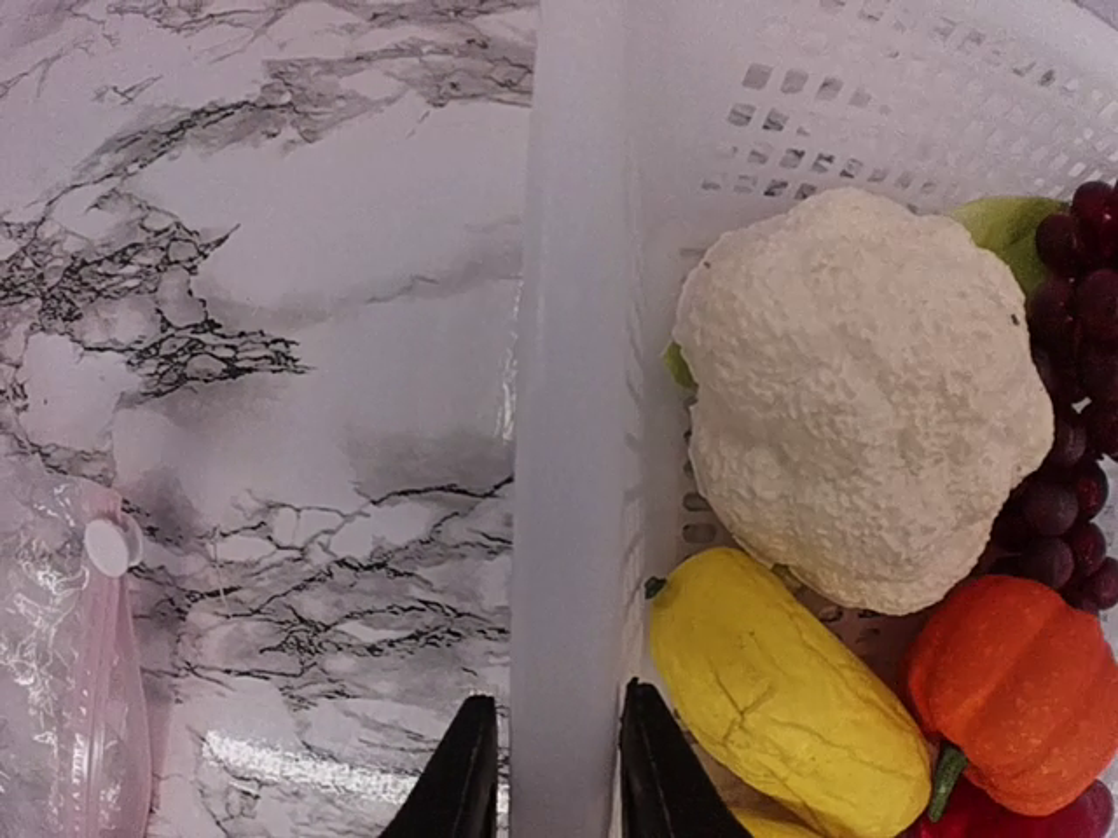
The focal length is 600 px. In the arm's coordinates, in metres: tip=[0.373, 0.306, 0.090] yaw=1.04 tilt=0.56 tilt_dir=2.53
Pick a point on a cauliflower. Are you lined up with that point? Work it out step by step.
Cauliflower: at (856, 402)
Going straight down, the gripper lands at: (551, 719)
Gap right in the picture ≈ 0.063 m
Gap up in the picture ≈ 0.055 m
Picture right, in the arm's axes = (cos(yaw), sin(yaw)) = (cos(1.04), sin(1.04)) = (0.506, 0.862)
Picture up, in the arm's axes = (-sin(yaw), cos(yaw)) = (-0.862, 0.506)
Move = gap right · picture right + gap up · picture up = 0.063 · (0.506, 0.862) + 0.055 · (-0.862, 0.506) = (-0.016, 0.082) m
Goal = tip + move = (0.373, 0.306) + (-0.016, 0.082) = (0.357, 0.388) m
Length of the move = √((-0.016)² + 0.082²) = 0.084 m
Lined up (within 0.02 m)? 0.084 ≥ 0.02, so no
